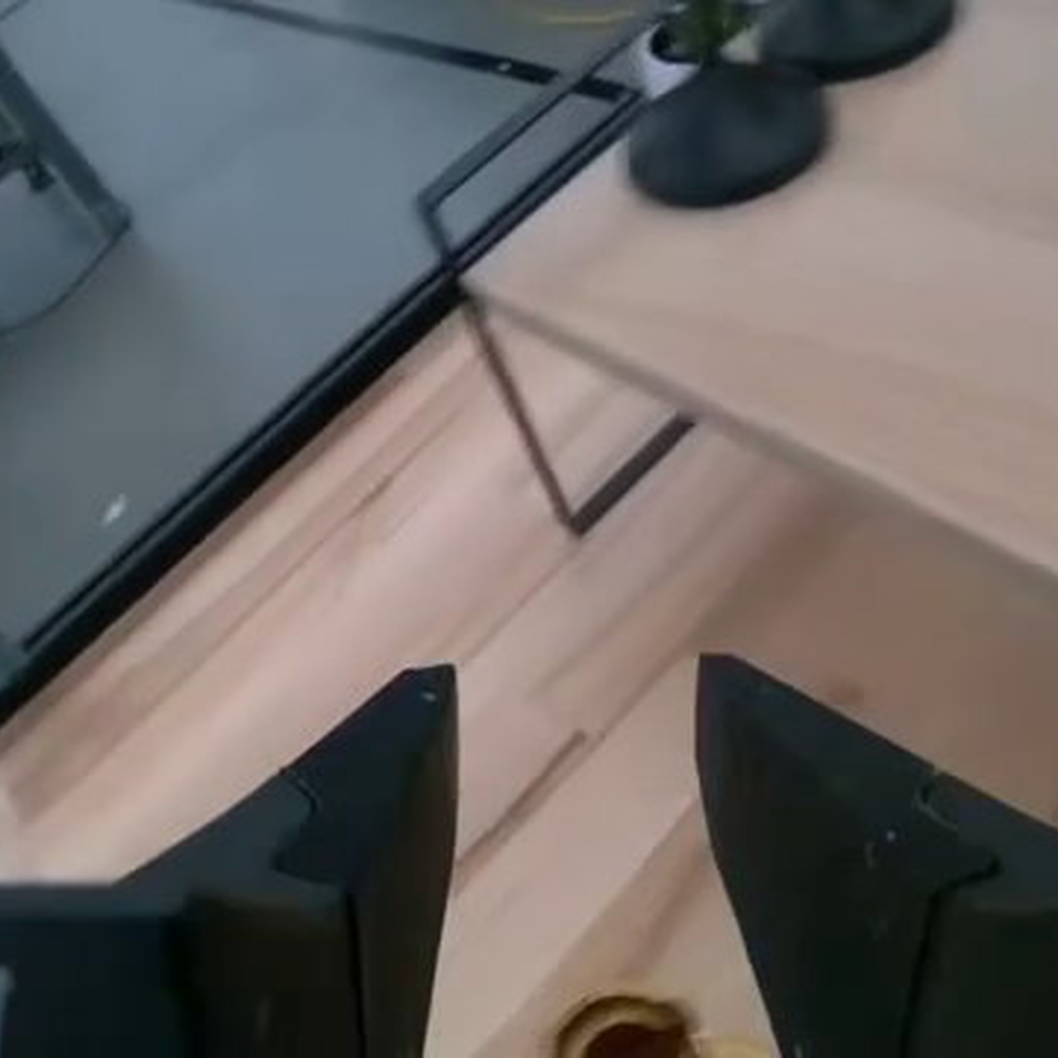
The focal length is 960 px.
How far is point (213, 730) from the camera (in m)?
0.44
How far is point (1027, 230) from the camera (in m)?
0.25
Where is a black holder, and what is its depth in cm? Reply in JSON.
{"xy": [733, 130], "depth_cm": 29.7}
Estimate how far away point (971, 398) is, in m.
0.23
